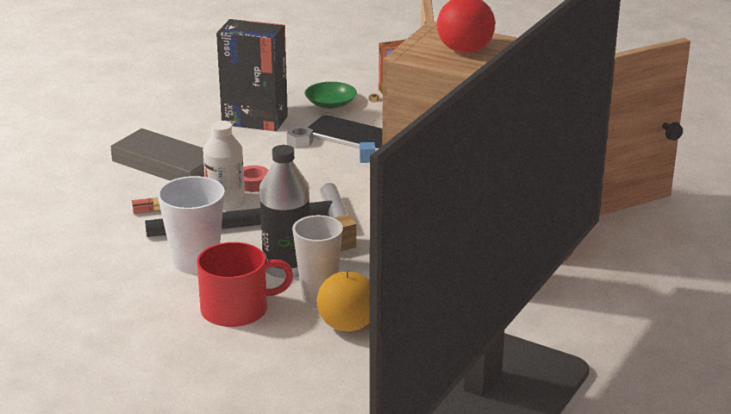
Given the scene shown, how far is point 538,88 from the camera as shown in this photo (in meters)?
1.535

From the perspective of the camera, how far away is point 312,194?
6.944 feet

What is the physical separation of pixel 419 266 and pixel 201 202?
2.104 feet

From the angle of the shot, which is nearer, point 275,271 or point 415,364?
point 415,364

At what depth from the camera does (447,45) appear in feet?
6.314

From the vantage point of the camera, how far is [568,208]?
5.695ft

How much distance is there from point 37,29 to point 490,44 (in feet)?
3.567

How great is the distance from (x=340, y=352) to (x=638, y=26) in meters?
1.218

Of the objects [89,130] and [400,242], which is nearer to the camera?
[400,242]

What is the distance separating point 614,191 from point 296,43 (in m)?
0.815

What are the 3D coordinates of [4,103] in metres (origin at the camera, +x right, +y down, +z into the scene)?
(-0.625, -0.179, 2.393)

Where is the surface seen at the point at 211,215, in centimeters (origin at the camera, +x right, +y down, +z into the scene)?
(-20.9, 1.1, 187.5)

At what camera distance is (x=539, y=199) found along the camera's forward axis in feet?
5.354

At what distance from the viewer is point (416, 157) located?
1301mm

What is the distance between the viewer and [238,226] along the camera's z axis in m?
2.022

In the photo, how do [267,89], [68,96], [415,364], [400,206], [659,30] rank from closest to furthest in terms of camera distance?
[400,206], [415,364], [267,89], [68,96], [659,30]

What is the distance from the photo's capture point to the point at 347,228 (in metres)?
1.960
